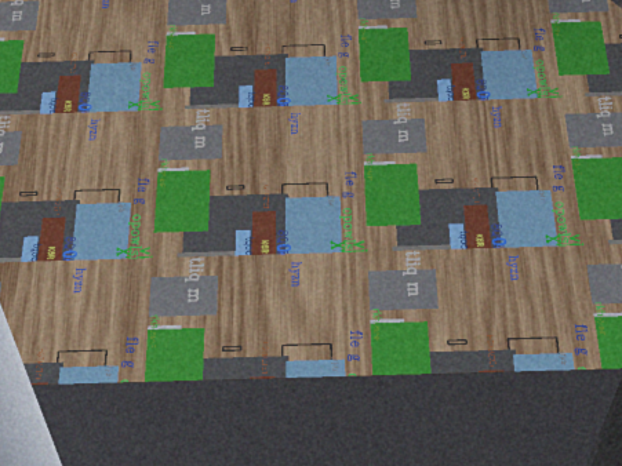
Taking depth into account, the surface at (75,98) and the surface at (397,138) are 0.4 metres apart.
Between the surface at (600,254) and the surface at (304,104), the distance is 0.4 metres.
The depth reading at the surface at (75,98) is 2.3 metres.
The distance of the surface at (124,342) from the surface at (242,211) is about 0.2 metres.
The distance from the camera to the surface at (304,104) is 2.2 metres.
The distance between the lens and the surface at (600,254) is 2.1 metres.
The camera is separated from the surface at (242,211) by 2.1 metres.
